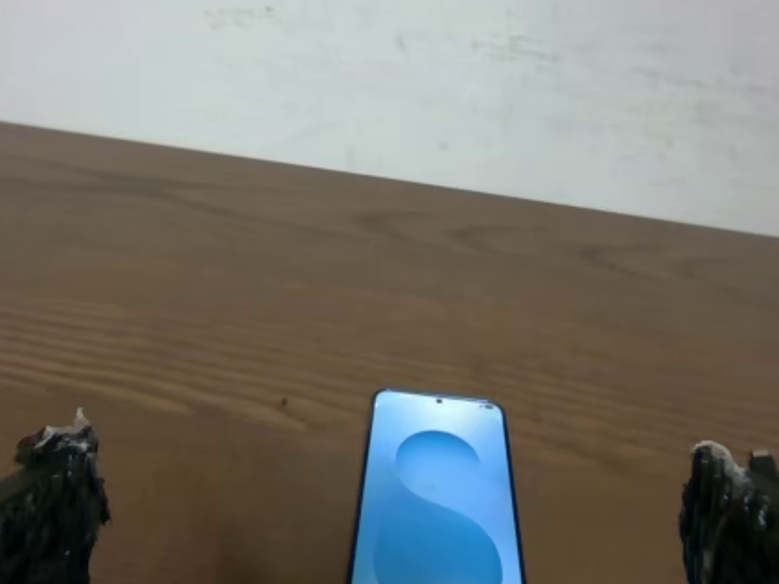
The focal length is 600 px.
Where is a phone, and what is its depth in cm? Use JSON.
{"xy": [439, 544], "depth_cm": 26.2}
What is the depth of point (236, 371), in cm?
34.8
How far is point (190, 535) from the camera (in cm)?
25.9
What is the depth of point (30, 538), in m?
0.078
